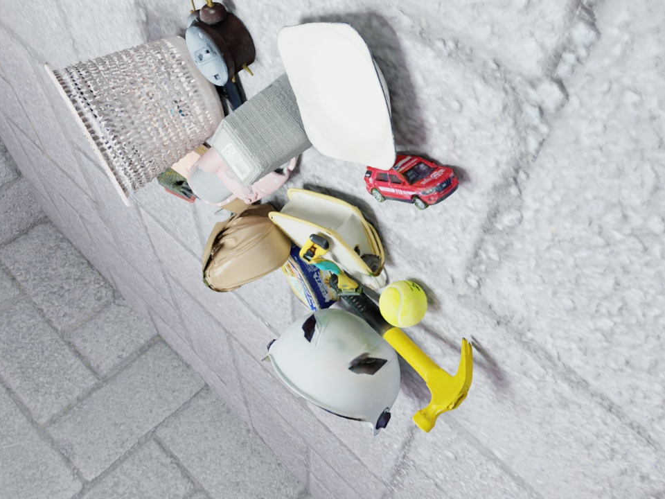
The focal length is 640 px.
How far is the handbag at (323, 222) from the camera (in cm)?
93.2
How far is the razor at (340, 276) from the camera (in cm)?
93.2
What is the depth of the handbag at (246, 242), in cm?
102.9
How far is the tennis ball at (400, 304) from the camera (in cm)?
87.6
